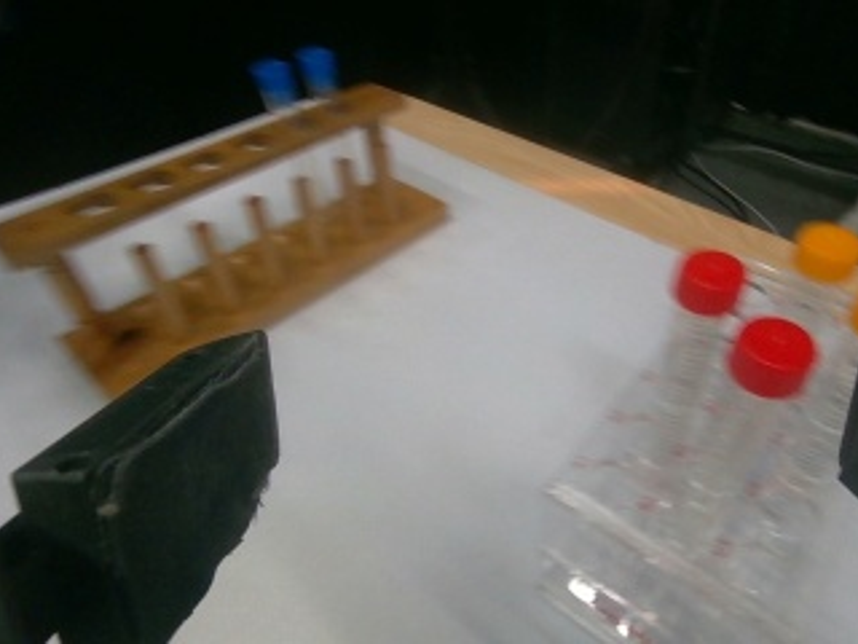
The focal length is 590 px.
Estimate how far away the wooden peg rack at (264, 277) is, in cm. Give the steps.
Real size ~ 18.8 cm
Edges: (68, 305), (389, 176)
Size in pixels = sqrt((389 - 68)**2 + (305 - 176)**2) = 346 px
Depth = focal length * real size / size in pixels = 590 * 18.8 / 346 = 32.1 cm
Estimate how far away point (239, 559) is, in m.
0.24
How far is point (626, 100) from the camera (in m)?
1.52
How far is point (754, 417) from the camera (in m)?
0.16
